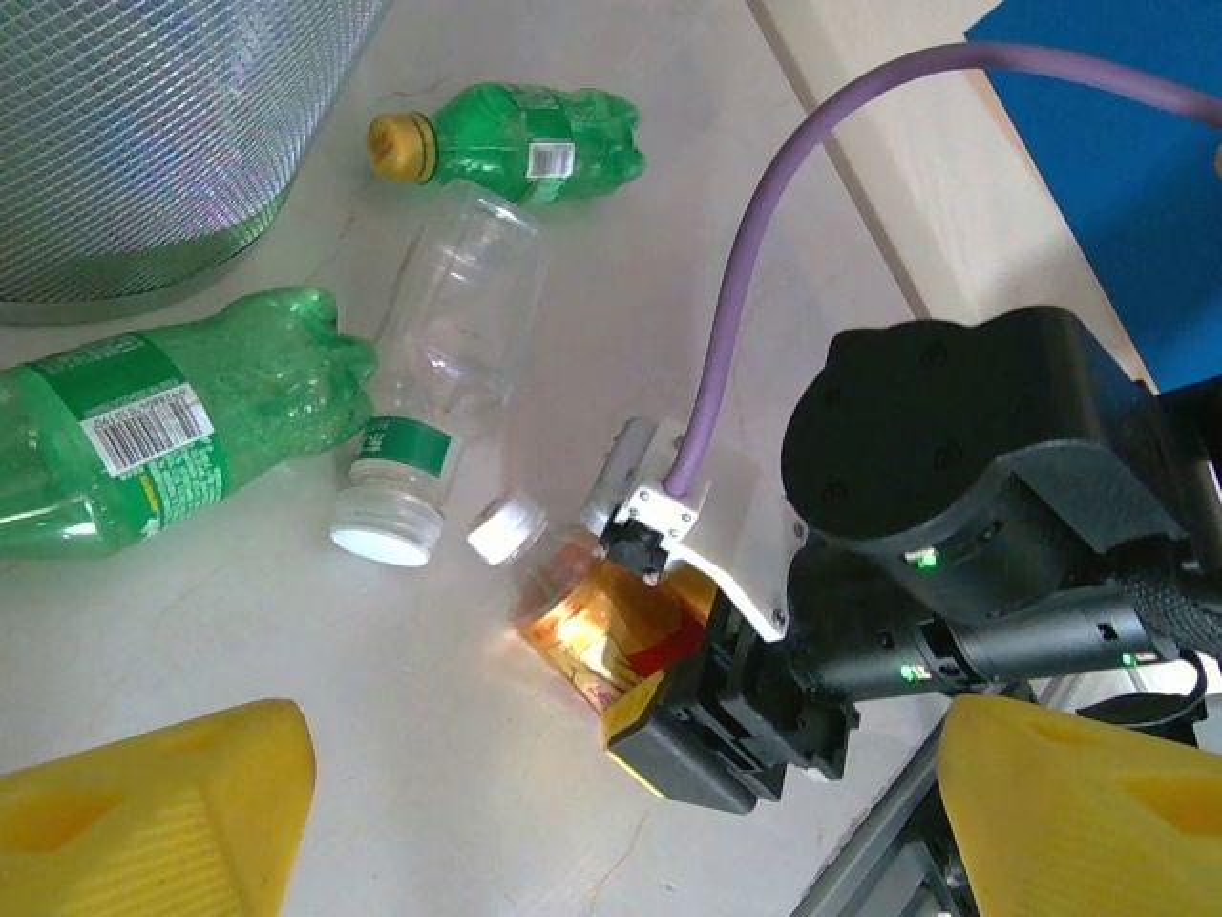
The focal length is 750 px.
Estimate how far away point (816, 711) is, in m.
0.26
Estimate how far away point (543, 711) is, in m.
0.32
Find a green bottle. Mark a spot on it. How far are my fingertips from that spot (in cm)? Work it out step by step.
Where the fingertips would meet: pixel (624, 737), depth ≈ 9.4 cm
Green bottle: pixel (128, 430), depth ≈ 21.2 cm
Forward = object depth - fingertip depth = 21.2 - 9.4 = 11.8 cm
Right of the fingertips ≈ -13.9 cm
Down from the fingertips ≈ -4.2 cm
Straight-line distance = sqrt(forward^2 + right^2 + down^2) = sqrt(11.8^2 + (-13.9)^2 + (-4.2)^2) = 18.7 cm
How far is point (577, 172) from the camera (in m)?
0.40
